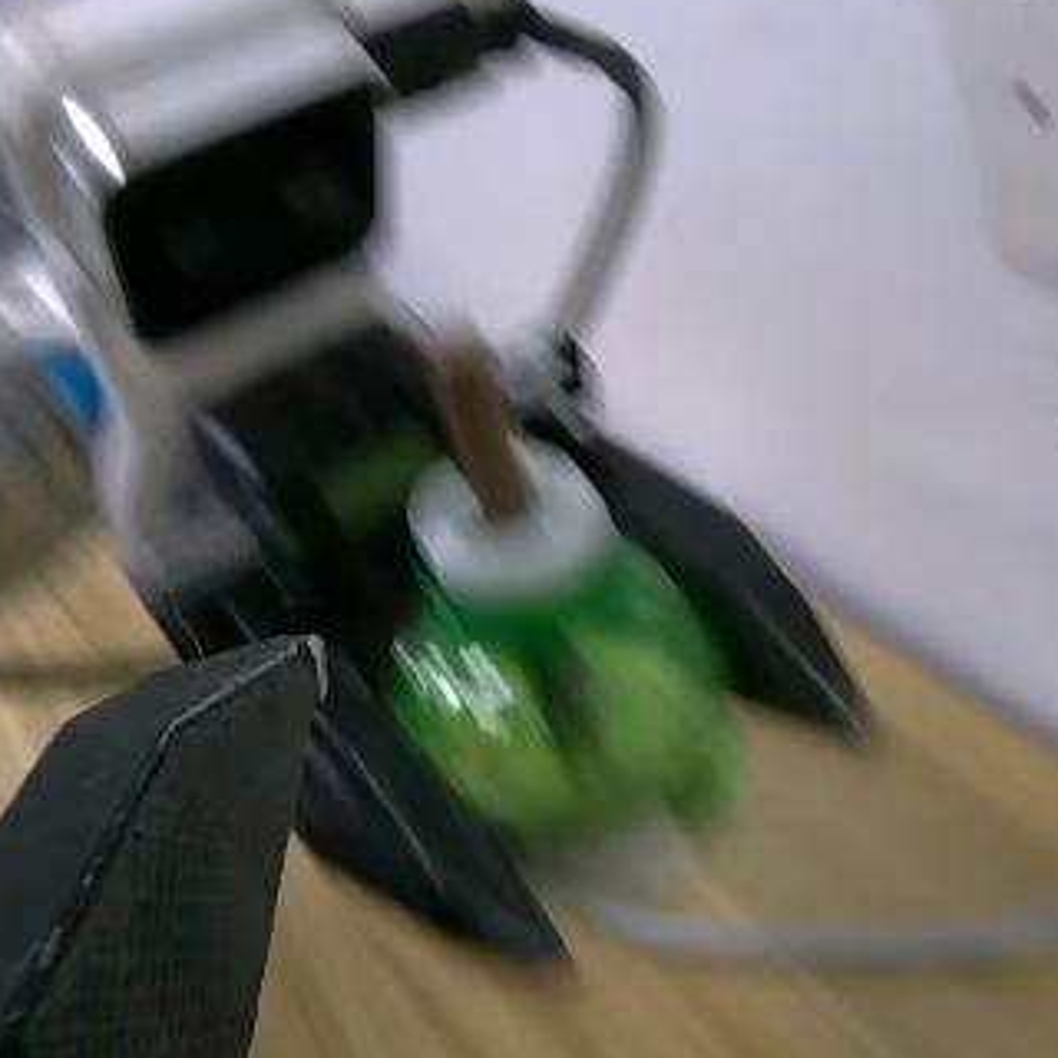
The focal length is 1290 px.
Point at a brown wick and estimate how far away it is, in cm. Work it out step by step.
Location: (471, 385)
Edges: (457, 339), (505, 521)
Apparent span = √((505 − 457)² + (521 − 339)²) = 188 px
Real span ≈ 2.3 cm
Depth = focal length × real span / apparent span = 1290 × 2.3 / 188 = 15.8 cm
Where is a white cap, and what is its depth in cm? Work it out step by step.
Location: (550, 550)
Edges: (418, 546), (602, 505)
Apparent span = √((602 − 418)² + (546 − 505)²) = 189 px
Real span ≈ 2.3 cm
Depth = focal length × real span / apparent span = 1290 × 2.3 / 189 = 15.7 cm
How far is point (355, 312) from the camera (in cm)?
20.4
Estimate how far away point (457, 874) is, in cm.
15.0
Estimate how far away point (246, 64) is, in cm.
16.4
